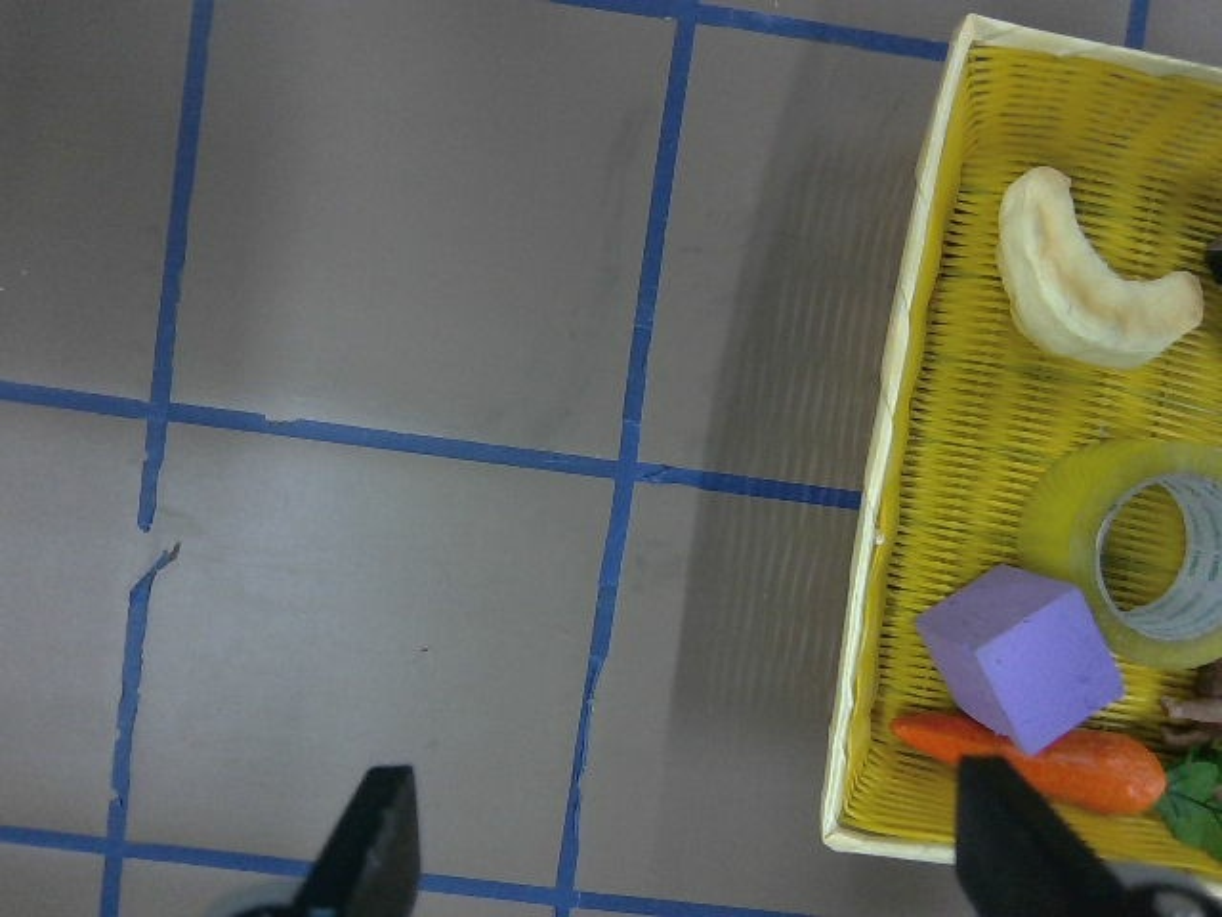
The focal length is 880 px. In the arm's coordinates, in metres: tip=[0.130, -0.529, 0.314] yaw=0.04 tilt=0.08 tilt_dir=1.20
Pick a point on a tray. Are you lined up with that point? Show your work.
Tray: at (881, 535)
Spot straight below the gripper: (621, 557)
Gap right in the image: about 0.120 m
Gap up in the image: about 0.015 m
Image right, in the arm's axes = (cos(yaw), sin(yaw)) = (cos(0.04), sin(0.04)) = (0.999, 0.040)
Image up, in the arm's axes = (-sin(yaw), cos(yaw)) = (-0.040, 0.999)
Move = gap right * image right + gap up * image up = 0.120 * (0.999, 0.040) + 0.015 * (-0.040, 0.999) = (0.119, 0.020) m
New position = tip + move = (0.130, -0.529) + (0.119, 0.020) = (0.249, -0.509) m
Distance to move = sqrt(0.119^2 + 0.020^2) = 0.121 m
Lined up (within 0.02 m)? 0.121 >= 0.02, so no
